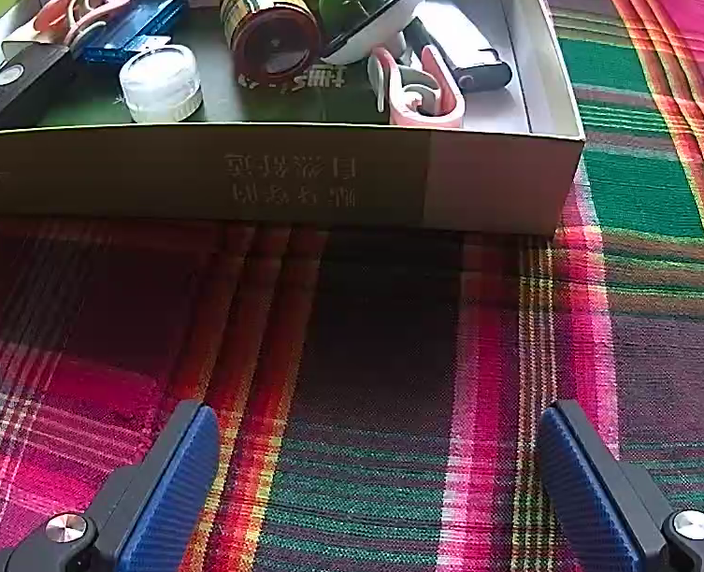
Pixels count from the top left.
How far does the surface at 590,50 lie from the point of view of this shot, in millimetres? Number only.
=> 212
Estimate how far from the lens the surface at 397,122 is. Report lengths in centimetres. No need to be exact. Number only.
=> 16
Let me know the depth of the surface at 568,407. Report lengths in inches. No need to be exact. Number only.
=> 4
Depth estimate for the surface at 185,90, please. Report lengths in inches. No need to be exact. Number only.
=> 7
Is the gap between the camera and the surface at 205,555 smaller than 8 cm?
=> no
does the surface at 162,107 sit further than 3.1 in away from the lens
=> yes
